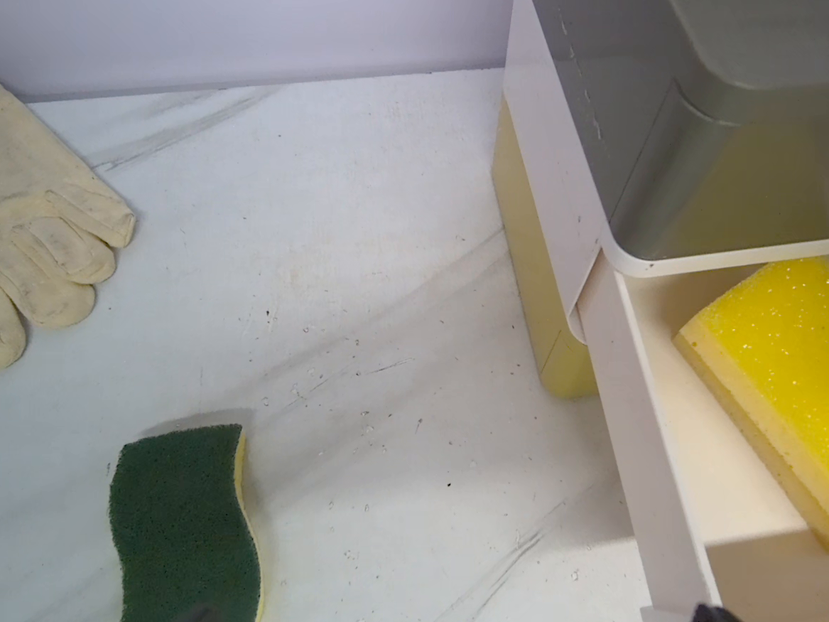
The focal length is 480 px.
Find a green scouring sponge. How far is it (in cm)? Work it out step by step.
Location: (177, 509)
Opposite edges: (116, 548), (255, 546)
Size in the image = √((255 − 116)² + (548 − 546)²) = 139 px
Physical size ≈ 7.3 cm
Distance = focal length × physical size ÷ size in the image = 480 × 7.3 ÷ 139 = 25.2 cm
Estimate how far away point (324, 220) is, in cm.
37.1
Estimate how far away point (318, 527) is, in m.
0.283
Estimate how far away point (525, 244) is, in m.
0.328
